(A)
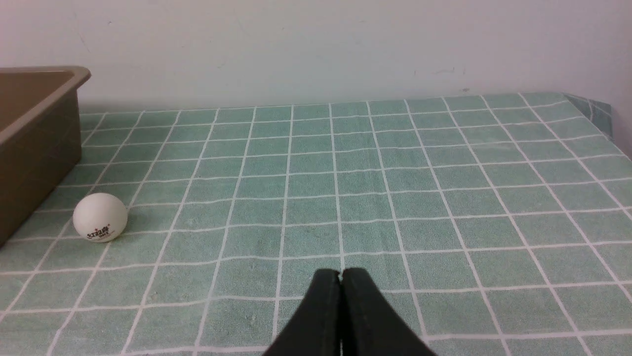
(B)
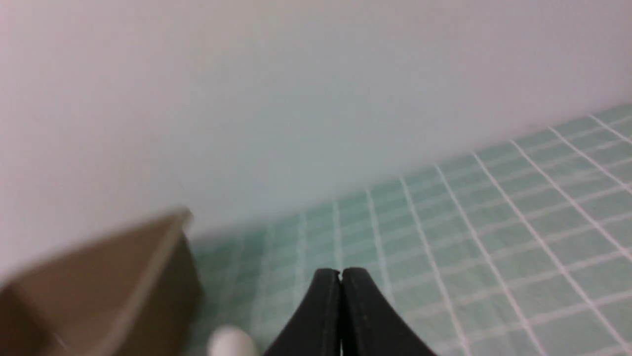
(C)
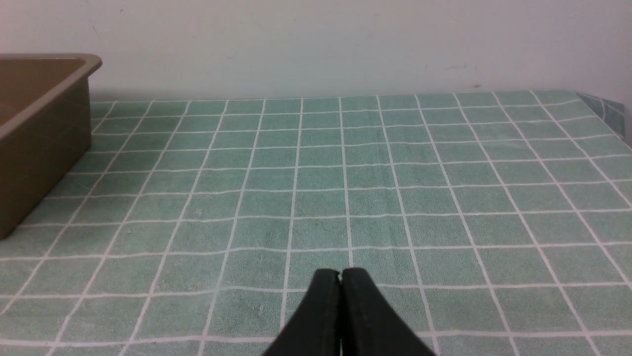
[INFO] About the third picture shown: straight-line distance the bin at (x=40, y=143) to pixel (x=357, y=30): 13.7 inches
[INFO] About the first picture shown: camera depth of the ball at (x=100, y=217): 13.7 inches
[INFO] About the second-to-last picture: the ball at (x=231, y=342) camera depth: 15.7 inches
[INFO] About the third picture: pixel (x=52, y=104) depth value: 14.9 inches
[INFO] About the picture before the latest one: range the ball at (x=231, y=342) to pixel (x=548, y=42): 18.7 inches
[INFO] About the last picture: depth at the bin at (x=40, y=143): 15.2 inches
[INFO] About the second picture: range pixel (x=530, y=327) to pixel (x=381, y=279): 5.6 inches
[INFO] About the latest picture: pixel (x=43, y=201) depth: 15.9 inches
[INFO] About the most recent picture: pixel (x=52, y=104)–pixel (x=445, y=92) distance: 17.4 inches
